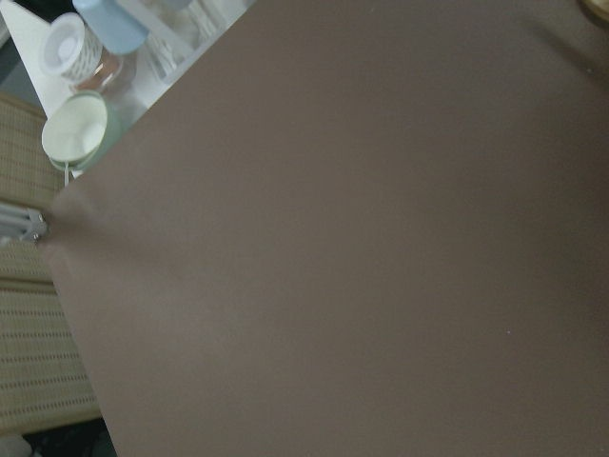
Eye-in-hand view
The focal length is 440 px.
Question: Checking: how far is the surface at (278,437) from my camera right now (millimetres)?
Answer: 438

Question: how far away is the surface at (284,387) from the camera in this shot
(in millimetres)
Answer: 448

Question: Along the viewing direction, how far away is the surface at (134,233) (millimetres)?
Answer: 605

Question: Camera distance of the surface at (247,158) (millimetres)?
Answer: 538

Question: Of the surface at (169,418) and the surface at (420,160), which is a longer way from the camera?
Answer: surface at (169,418)

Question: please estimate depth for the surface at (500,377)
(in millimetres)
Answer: 361

